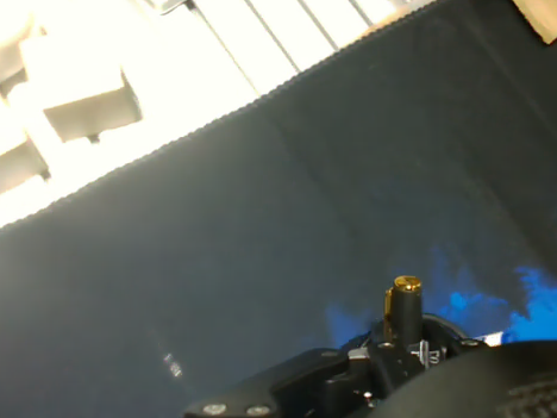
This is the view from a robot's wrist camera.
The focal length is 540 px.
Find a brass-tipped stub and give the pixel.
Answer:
(405,286)
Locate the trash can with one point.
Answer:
Not in frame
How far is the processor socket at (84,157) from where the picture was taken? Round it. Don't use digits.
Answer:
Can't see any processor socket
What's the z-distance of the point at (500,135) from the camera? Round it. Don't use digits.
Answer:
Forty-nine centimetres
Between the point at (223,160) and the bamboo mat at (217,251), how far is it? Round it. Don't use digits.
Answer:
Not in the image
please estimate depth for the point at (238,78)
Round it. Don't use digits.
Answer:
Forty-nine centimetres
